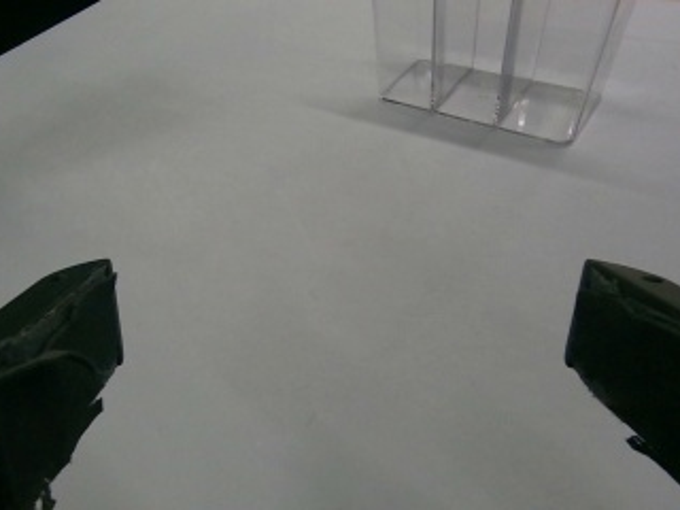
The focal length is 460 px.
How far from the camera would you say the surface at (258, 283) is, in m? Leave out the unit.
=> 0.236
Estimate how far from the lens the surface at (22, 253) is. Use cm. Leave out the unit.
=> 27.2
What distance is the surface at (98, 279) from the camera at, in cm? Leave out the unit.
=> 7.8
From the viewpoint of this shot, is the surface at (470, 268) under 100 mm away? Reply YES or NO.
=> NO.
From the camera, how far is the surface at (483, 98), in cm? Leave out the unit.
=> 27.9
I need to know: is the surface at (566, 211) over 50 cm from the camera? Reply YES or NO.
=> NO.
